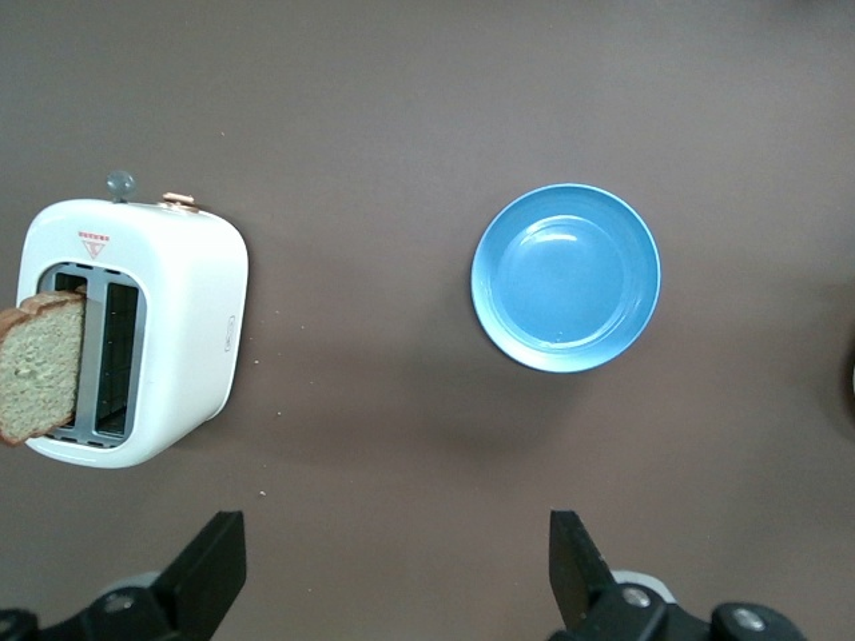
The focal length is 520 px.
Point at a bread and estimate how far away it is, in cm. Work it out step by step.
Location: (40, 333)
Opposite edges: (42, 293), (42, 434)
Apparent span = 434 − 293 = 141 px
Actual span ≈ 11.1 cm
Distance = focal length × actual span ÷ apparent span = 520 × 11.1 ÷ 141 = 40.9 cm
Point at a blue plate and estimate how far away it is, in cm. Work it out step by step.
Location: (565, 267)
Opposite edges: (472, 278), (660, 278)
Apparent span = 660 − 472 = 188 px
Actual span ≈ 19.7 cm
Distance = focal length × actual span ÷ apparent span = 520 × 19.7 ÷ 188 = 54.5 cm
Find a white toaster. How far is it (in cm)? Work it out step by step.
Location: (162, 267)
Opposite edges: (128, 203), (144, 462)
Apparent span = √((144 − 128)² + (462 − 203)²) = 259 px
Actual span ≈ 21.5 cm
Distance = focal length × actual span ÷ apparent span = 520 × 21.5 ÷ 259 = 43.2 cm
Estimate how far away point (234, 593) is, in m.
0.14
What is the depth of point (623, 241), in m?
0.55
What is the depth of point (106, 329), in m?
0.42
